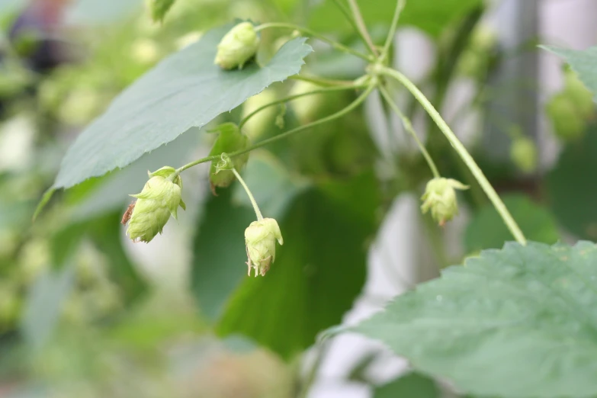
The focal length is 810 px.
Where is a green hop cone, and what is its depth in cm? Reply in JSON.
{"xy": [155, 204], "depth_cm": 24.0}
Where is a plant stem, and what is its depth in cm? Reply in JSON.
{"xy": [286, 133], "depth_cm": 25.9}
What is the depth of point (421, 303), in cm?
21.5
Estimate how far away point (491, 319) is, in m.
0.210
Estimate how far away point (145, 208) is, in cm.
23.9
